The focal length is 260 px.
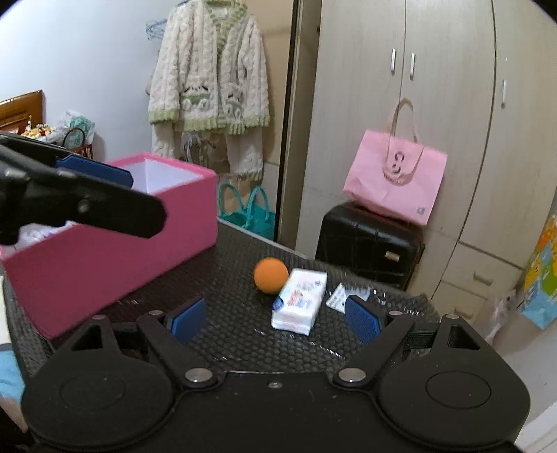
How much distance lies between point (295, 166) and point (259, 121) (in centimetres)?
28.7

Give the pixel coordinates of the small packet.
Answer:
(343, 296)

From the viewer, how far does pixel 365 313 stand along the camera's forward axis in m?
0.111

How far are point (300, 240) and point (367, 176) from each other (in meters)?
0.518

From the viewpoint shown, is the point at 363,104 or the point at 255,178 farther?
the point at 255,178

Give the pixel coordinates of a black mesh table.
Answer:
(230, 335)

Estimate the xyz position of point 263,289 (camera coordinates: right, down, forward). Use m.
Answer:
(-0.013, 0.053, 0.294)

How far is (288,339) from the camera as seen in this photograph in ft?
0.802

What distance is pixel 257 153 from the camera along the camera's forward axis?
128.6 centimetres

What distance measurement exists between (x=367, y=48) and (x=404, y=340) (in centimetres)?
103.9

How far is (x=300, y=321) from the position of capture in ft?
0.811

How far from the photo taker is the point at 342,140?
94.3 cm

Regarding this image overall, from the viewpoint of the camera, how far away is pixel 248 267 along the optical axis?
346 millimetres

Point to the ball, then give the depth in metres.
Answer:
[271,275], 0.291 metres

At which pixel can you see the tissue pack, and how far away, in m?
[301,300], 0.264 m

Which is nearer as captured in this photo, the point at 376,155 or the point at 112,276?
the point at 112,276

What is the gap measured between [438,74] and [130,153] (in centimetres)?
163.8

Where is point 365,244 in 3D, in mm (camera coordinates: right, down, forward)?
(294, 8, 811)

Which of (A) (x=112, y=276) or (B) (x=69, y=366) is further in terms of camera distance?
(A) (x=112, y=276)

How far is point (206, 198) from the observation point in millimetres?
332

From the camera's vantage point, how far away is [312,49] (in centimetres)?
102.2
